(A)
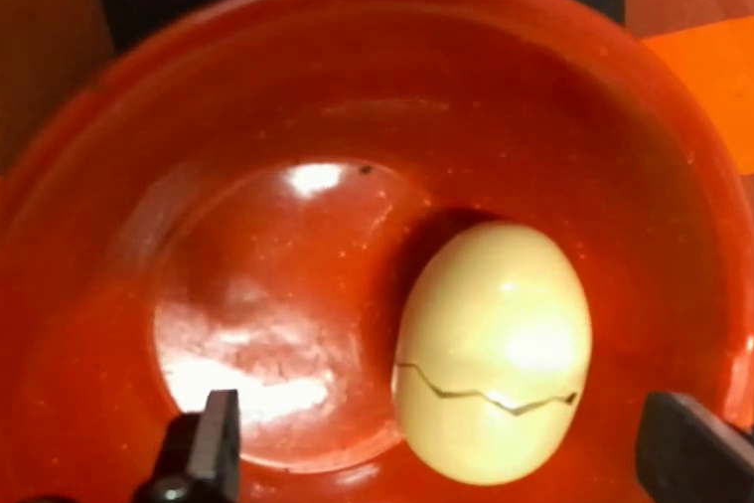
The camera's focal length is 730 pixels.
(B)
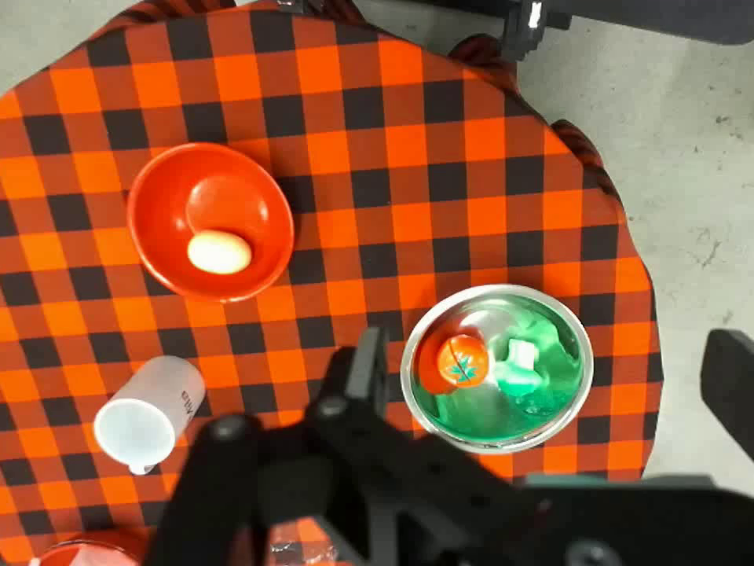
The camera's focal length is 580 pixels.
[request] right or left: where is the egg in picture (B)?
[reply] left
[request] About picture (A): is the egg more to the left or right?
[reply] right
